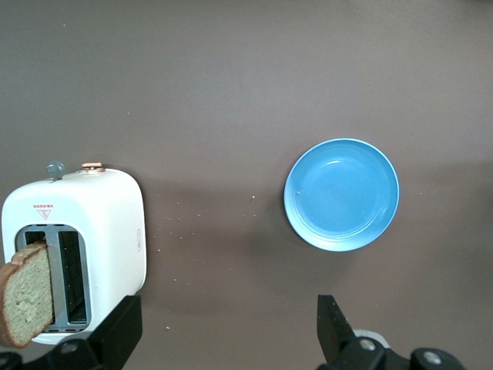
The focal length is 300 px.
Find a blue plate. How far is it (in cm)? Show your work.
Position in the image: (341, 190)
Endpoints: (284, 194), (398, 194)
Size in the image = 398 - 284 = 114 px
Real size ~ 19.6 cm
Depth = focal length * real size / size in the image = 300 * 19.6 / 114 = 51.6 cm
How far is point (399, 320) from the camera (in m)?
0.58
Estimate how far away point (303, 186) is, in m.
0.53
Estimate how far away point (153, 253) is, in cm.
54.9
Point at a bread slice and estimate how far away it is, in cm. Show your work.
Position in the image: (26, 297)
Endpoints: (26, 246), (26, 344)
Size in the image = 344 - 246 = 98 px
Real size ~ 11.5 cm
Depth = focal length * real size / size in the image = 300 * 11.5 / 98 = 35.2 cm
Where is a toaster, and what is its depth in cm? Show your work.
Position in the image: (86, 212)
Endpoints: (69, 174), (79, 332)
Size in the image = sqrt((79 - 69)**2 + (332 - 174)**2) = 158 px
Real size ~ 21.3 cm
Depth = focal length * real size / size in the image = 300 * 21.3 / 158 = 40.4 cm
